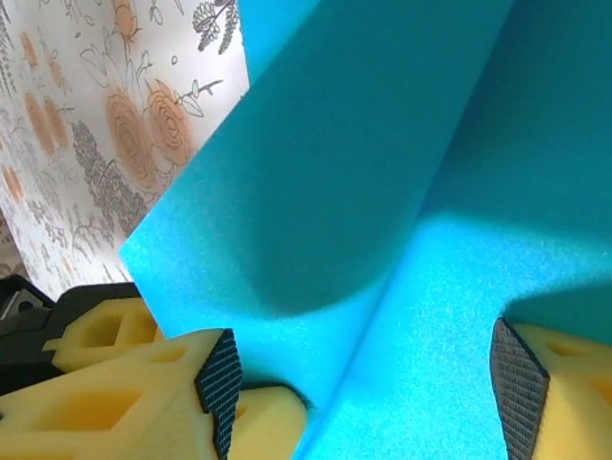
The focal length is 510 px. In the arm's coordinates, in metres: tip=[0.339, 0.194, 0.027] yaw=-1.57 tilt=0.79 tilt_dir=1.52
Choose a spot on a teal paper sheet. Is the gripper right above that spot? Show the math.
Teal paper sheet: pixel (572, 211)
Going straight down, the gripper lands at: (418, 311)
Offset right in the image ≈ 0.027 m
Offset up in the image ≈ 0.032 m
Image right, in the arm's axes = (cos(yaw), sin(yaw)) = (cos(-1.57), sin(-1.57)) = (0.001, -1.000)
Image up, in the arm's axes = (-sin(yaw), cos(yaw)) = (1.000, 0.001)
Move = offset right × image right + offset up × image up = 0.027 × (0.001, -1.000) + 0.032 × (1.000, 0.001) = (0.032, -0.027) m
Target = tip + move = (0.339, 0.194) + (0.032, -0.027) = (0.371, 0.167) m
Length of the move = √(0.032² + (-0.027)²) = 0.042 m
Lined up (within 0.02 m)? 0.042 ≥ 0.02, so no
